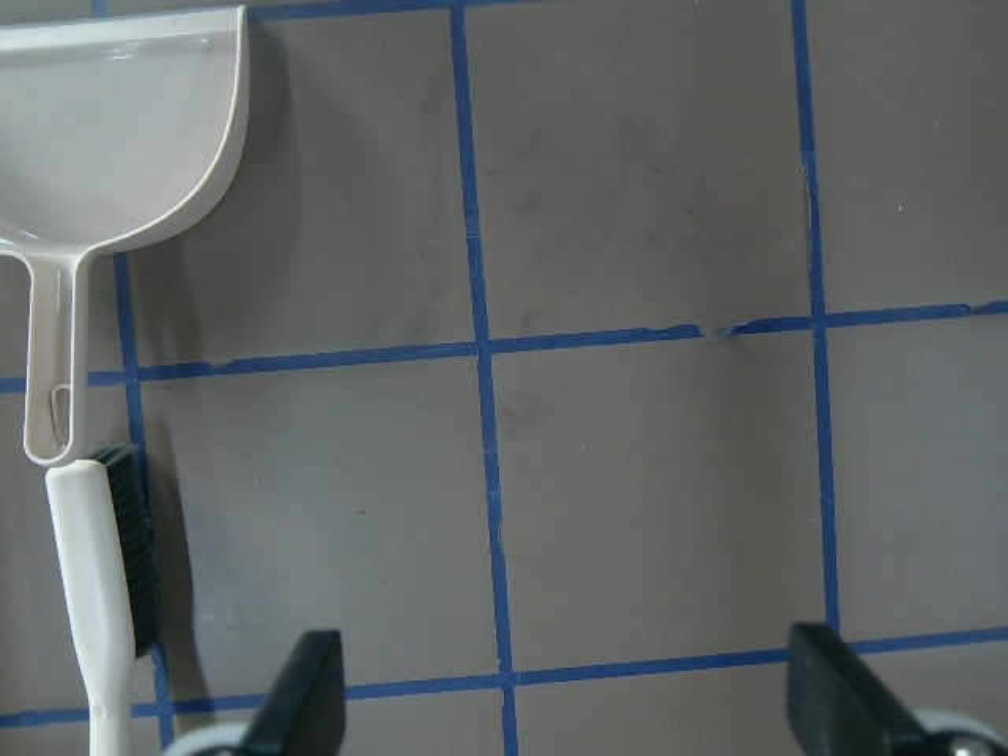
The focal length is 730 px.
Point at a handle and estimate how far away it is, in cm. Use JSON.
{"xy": [57, 315], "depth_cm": 44.7}
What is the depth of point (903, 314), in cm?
51.7
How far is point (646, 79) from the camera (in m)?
0.503
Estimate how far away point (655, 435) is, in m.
0.517
